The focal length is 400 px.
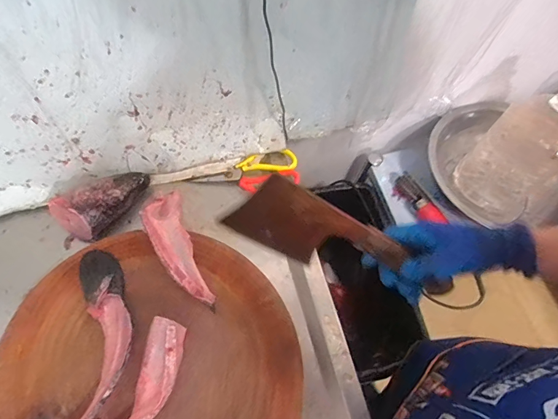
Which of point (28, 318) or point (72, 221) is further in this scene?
point (72, 221)

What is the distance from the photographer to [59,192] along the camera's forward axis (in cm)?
69.1

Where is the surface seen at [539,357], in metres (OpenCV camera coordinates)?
(0.298, 0.171, 0.484)

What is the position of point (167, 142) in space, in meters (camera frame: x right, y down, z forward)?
(-0.201, -0.120, 0.703)

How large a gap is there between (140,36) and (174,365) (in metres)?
0.456

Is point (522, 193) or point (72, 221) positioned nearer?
point (72, 221)

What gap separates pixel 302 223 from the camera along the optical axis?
1.571 ft

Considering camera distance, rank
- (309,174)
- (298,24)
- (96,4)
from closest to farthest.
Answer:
(96,4) < (298,24) < (309,174)

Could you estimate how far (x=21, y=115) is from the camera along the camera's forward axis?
1.863ft

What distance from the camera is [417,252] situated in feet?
1.610

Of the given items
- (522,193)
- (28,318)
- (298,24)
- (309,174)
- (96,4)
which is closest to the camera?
(96,4)

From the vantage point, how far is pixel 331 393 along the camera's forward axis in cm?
61.7

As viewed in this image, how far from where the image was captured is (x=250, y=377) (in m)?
0.547

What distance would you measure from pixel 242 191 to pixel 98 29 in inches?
13.89

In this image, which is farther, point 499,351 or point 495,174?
point 495,174

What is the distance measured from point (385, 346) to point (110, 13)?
2.957ft

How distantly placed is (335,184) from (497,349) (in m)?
0.573

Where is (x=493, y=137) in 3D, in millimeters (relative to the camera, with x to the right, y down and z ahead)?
(502, -170, 978)

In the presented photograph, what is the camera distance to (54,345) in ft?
1.763

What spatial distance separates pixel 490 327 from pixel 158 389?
1.486m

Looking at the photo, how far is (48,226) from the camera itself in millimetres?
691

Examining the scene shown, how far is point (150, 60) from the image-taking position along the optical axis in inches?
22.98

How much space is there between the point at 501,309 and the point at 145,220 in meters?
1.494
